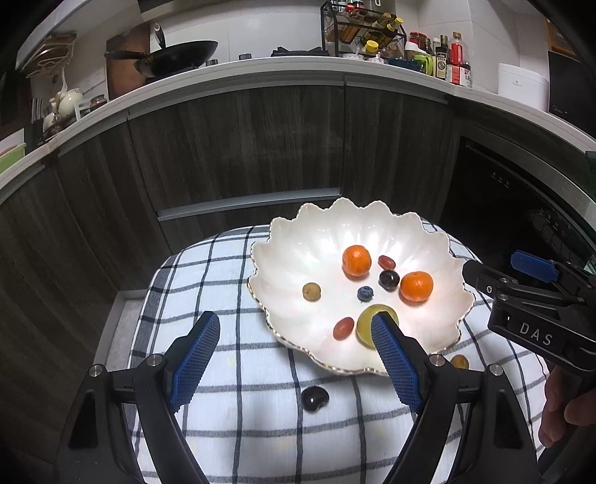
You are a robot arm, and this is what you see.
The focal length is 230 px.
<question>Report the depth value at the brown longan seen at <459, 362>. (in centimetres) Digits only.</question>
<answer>18.9</answer>
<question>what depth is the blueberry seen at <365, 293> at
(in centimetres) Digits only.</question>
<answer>28.3</answer>
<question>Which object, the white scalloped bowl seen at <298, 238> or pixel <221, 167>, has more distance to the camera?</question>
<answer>pixel <221, 167></answer>
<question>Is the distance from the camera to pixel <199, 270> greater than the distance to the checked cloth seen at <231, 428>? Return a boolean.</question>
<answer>true</answer>
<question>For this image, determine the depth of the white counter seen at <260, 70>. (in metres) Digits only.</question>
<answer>0.400</answer>
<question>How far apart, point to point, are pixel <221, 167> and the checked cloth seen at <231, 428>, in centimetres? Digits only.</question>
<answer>59.0</answer>
